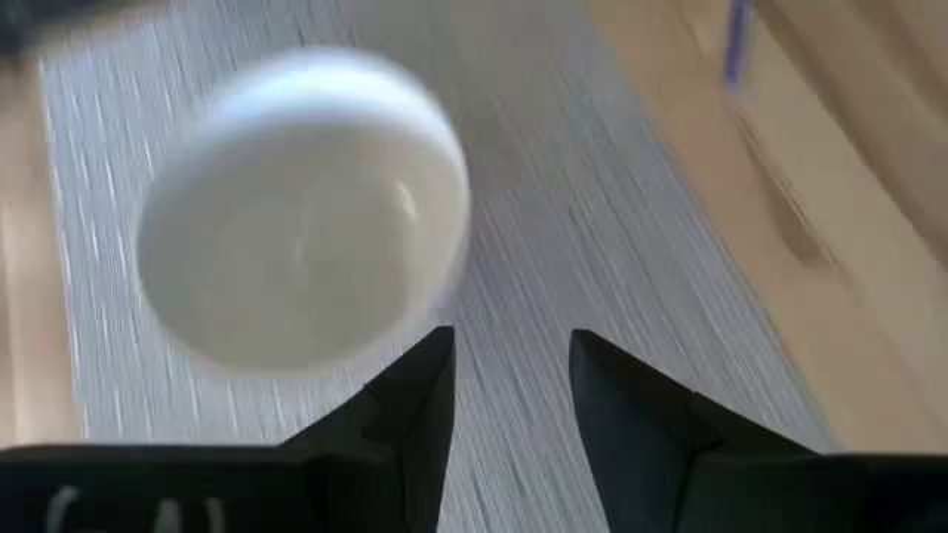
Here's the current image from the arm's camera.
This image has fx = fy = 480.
The bowl located at x=302, y=208, left or right of the fingertips, and how much?
[A] right: 11.5 centimetres
[B] left: 11.5 centimetres
-> B
What is the projected distance from the fingertips to the bowl located at x=302, y=208 along the approach direction?
[A] 18.6 centimetres
[B] 4.0 centimetres
[C] 8.6 centimetres
-> A
